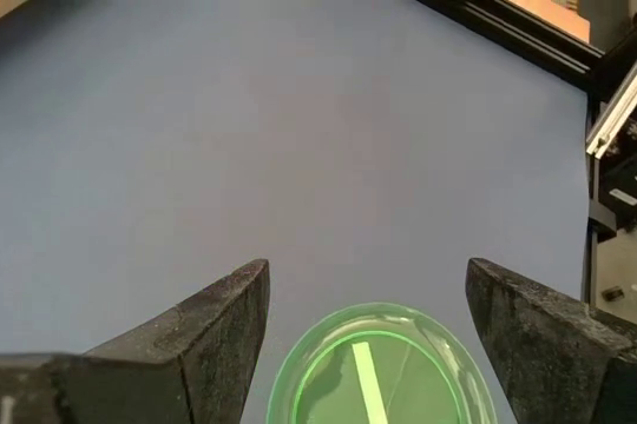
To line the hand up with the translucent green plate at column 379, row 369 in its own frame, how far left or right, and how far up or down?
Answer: Right 19 millimetres, down 136 millimetres
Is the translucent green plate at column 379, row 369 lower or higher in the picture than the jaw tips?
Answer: Lower
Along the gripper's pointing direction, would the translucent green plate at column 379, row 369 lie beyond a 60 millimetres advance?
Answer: Yep
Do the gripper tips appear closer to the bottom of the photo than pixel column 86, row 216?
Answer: Yep
